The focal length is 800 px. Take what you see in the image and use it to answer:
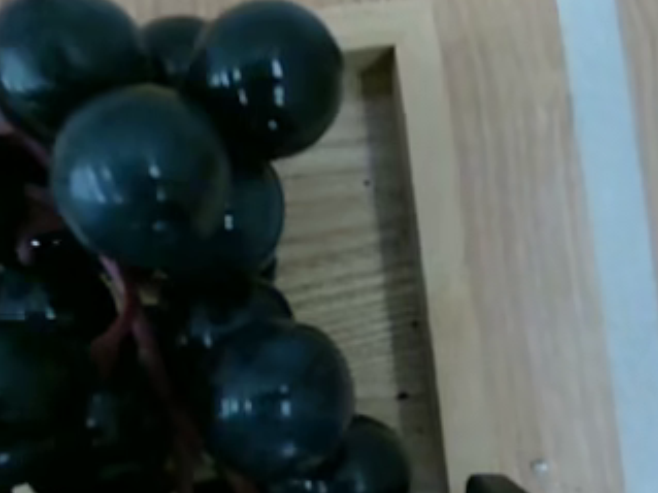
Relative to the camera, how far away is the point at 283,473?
10.4cm

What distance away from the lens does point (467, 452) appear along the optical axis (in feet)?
0.44

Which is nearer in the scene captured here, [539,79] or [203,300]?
[203,300]

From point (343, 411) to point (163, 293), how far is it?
0.03 m

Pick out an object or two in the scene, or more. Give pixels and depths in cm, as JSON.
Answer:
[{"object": "grapes", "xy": [141, 302], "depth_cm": 11.1}]

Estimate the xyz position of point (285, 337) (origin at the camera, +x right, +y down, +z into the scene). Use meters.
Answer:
(-0.006, 0.012, 0.104)

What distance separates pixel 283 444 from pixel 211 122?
0.04 meters

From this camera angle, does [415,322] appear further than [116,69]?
Yes

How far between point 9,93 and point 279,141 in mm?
34

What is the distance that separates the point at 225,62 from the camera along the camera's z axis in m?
0.10

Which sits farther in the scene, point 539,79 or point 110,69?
point 539,79

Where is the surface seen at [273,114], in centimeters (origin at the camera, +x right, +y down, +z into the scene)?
(-0.7, -1.6, 10.2)

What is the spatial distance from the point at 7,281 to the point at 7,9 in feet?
0.13

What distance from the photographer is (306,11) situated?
0.10 meters

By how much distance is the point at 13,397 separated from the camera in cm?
8.9

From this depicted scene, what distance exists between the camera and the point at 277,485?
0.365ft

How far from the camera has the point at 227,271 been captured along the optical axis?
0.11m

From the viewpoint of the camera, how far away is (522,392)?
0.519 ft
